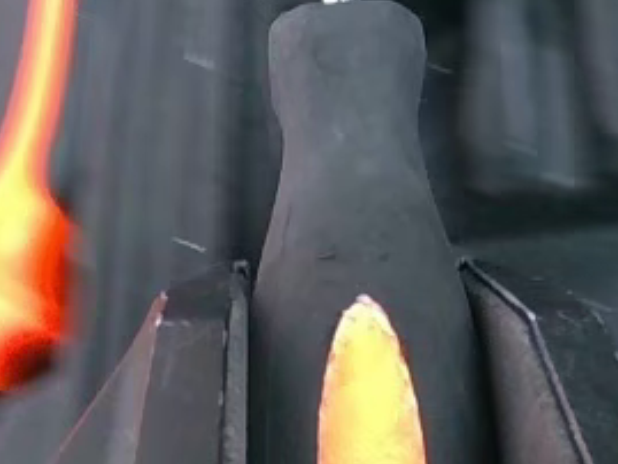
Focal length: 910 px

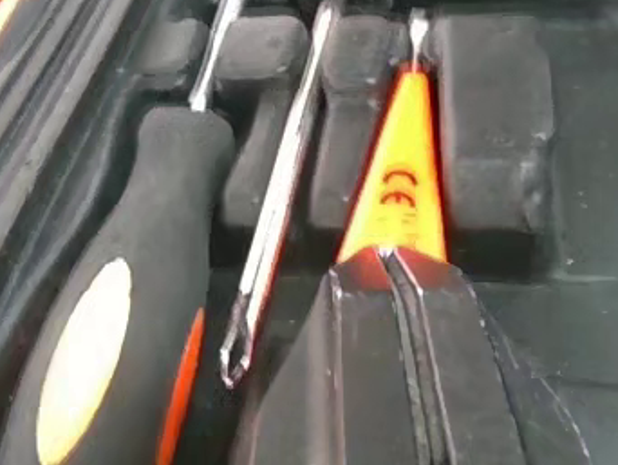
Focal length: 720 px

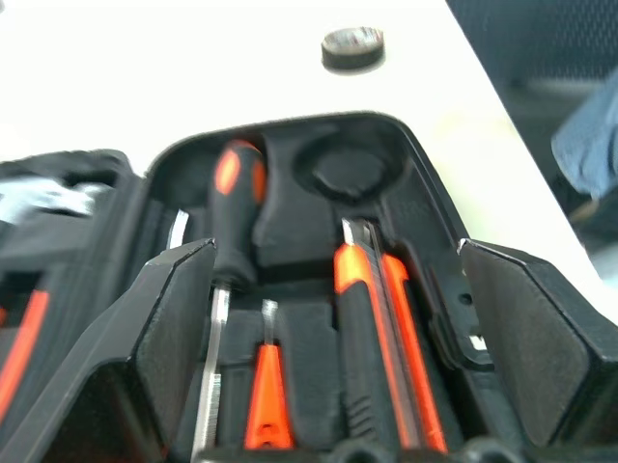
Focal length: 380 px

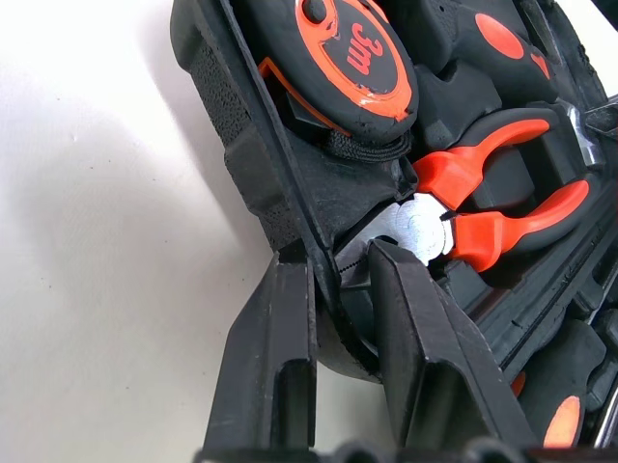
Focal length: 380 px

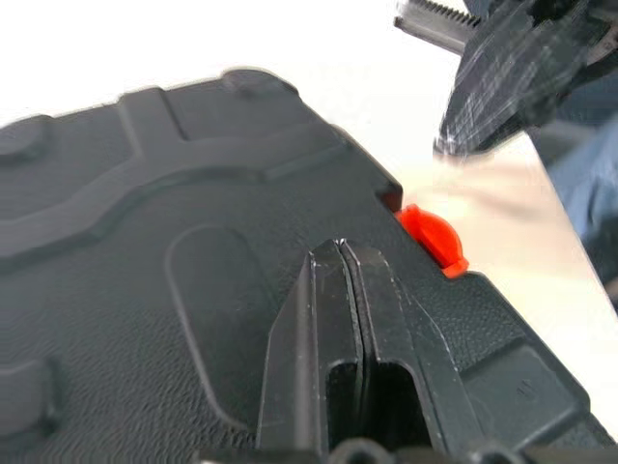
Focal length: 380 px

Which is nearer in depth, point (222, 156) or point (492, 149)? point (492, 149)
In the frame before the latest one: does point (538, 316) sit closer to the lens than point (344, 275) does no
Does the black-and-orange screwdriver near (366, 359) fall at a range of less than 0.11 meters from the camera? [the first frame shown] yes
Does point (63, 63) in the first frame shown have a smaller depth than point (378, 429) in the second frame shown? no
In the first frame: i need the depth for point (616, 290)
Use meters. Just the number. 0.102
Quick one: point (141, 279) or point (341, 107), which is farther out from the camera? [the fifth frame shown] point (341, 107)
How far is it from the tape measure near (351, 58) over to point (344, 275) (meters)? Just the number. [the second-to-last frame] 0.059
